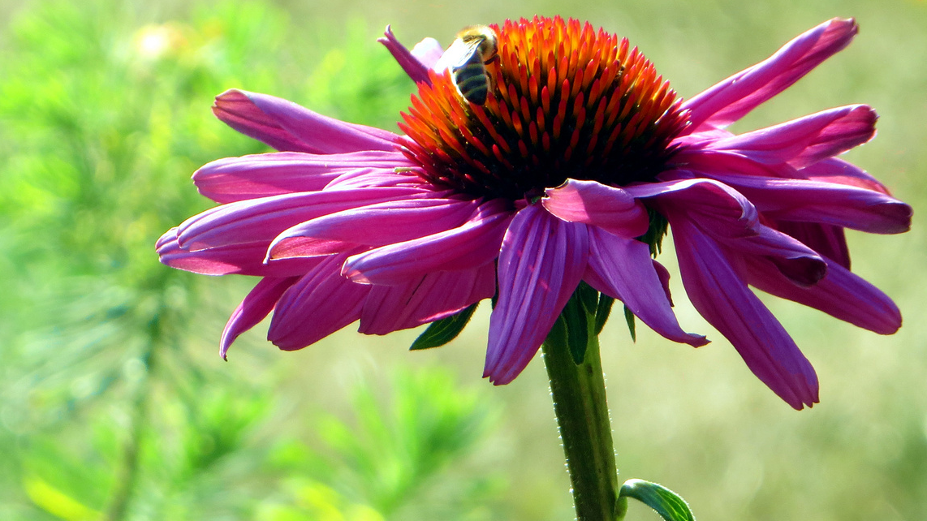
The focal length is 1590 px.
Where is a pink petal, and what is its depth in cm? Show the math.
Pixel: (276, 215)
Opposite edges: (178, 236), (419, 192)
Size in the image = sqrt((419 - 178)**2 + (236 - 192)**2) = 245 px
Real size ~ 3.5 cm
Distance = focal length * real size / size in the image = 1590 * 3.5 / 245 = 22.7 cm
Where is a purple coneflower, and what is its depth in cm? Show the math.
Pixel: (549, 204)
Opposite edges: (157, 246), (905, 204)
Size in the image = sqrt((905 - 157)**2 + (246 - 204)**2) = 749 px
Real size ~ 11.0 cm
Distance = focal length * real size / size in the image = 1590 * 11.0 / 749 = 23.4 cm
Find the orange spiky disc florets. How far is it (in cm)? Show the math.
Pixel: (547, 114)
Opposite edges: (405, 140), (674, 94)
Size in the image = sqrt((674 - 405)**2 + (140 - 94)**2) = 273 px
Real size ~ 4.6 cm
Distance = focal length * real size / size in the image = 1590 * 4.6 / 273 = 26.8 cm
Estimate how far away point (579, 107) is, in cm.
26.4
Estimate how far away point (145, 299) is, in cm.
40.0
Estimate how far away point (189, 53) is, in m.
0.393
